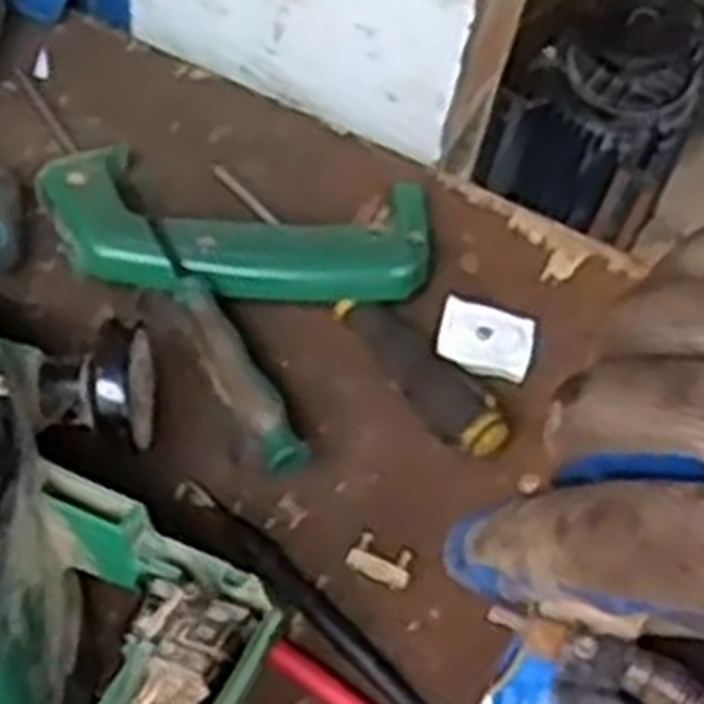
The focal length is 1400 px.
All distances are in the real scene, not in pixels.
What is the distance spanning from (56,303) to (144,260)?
0.171 ft

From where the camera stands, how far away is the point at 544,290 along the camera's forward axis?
62.0 centimetres

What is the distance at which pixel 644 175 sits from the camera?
1.186 m

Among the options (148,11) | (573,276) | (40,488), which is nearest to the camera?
(40,488)

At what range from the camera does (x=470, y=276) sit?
0.616 metres

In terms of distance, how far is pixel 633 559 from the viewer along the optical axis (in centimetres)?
25.9

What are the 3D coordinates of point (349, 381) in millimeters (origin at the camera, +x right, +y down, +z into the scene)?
(-2, 12, 592)

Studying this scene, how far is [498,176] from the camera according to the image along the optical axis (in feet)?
4.134

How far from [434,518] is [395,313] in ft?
0.291

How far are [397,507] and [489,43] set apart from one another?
0.206 m

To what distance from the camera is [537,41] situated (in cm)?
127.2

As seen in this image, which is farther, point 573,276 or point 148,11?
point 148,11

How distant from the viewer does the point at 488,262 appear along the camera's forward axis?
0.623 meters

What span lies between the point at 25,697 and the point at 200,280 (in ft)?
0.659

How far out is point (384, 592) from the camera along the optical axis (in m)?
0.556

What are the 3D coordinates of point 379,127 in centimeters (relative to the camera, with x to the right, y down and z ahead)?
(1.3, -10.7, 67.0)

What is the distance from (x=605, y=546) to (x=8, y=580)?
8.81 inches

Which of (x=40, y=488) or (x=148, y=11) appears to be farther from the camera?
(x=148, y=11)

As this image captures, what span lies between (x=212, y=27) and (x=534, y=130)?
59.6 cm

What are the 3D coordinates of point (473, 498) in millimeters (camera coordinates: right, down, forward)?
(49, 59, 570)

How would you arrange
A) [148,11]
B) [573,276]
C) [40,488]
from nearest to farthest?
1. [40,488]
2. [573,276]
3. [148,11]

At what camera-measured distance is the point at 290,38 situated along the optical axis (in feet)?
2.150
